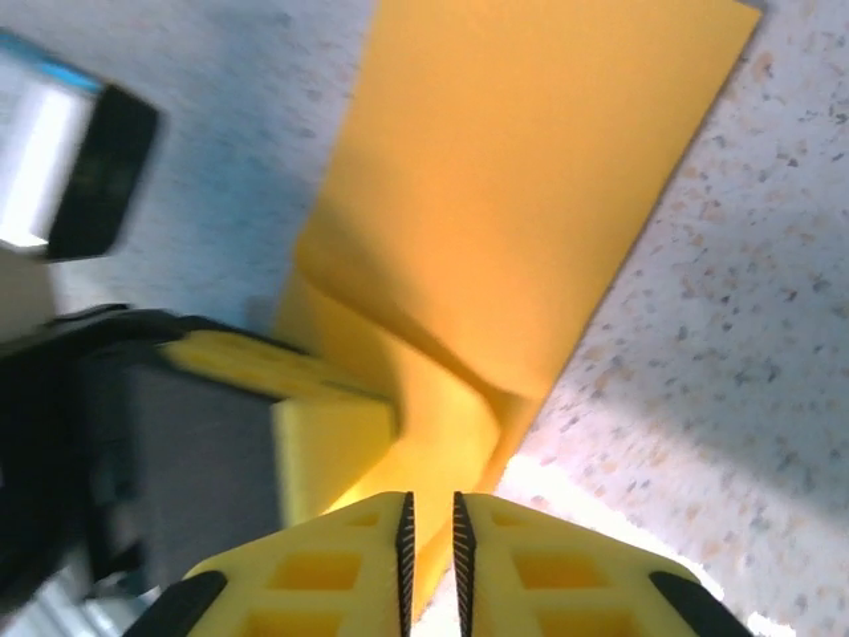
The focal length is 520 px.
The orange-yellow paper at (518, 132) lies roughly 0.094m from the fingertips.
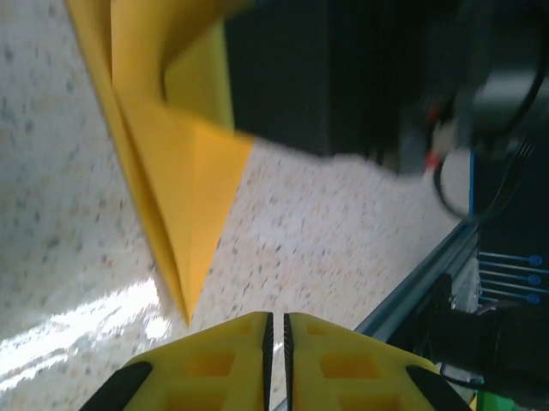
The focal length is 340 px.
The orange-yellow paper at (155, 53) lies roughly 0.113m from the fingertips.
